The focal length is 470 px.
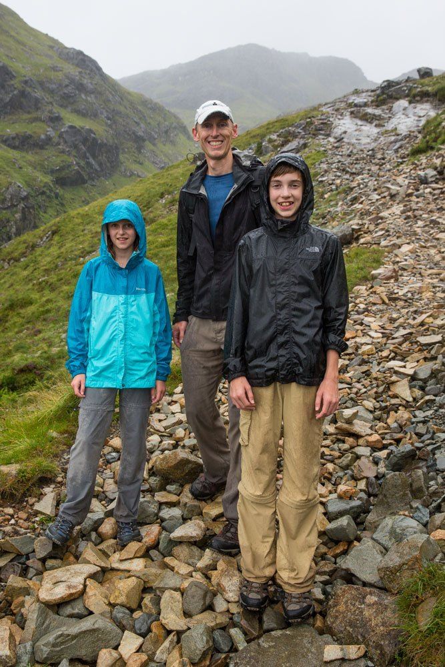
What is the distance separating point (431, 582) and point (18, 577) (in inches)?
138

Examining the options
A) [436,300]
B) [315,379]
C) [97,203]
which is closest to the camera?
[315,379]

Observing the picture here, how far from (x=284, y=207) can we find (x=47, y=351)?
13083 mm

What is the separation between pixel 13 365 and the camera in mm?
14023

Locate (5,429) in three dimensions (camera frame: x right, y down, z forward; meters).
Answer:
(-3.44, 1.52, 7.38)

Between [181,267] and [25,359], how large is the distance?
11032 millimetres

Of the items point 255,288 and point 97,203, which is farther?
point 97,203

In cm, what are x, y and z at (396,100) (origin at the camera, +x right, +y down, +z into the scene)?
(1414, -1893, 3791)

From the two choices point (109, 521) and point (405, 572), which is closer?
point (405, 572)

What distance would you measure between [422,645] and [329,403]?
164 cm

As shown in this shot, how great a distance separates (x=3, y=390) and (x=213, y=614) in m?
10.2

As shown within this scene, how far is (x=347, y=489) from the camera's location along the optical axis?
5207mm

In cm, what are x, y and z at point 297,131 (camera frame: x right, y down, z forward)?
(572, -1536, 3541)

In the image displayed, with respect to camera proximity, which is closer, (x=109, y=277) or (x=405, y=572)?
(x=405, y=572)

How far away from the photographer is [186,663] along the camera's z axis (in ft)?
11.1

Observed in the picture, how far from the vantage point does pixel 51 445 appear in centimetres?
666

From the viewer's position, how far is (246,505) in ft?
12.4

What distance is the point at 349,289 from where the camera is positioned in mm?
10852

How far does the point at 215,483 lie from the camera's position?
5.50 m

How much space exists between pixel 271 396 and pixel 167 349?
1.67 meters

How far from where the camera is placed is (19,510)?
5406 mm

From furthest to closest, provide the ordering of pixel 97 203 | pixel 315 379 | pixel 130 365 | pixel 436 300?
pixel 97 203
pixel 436 300
pixel 130 365
pixel 315 379

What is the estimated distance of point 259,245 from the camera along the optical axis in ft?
11.8
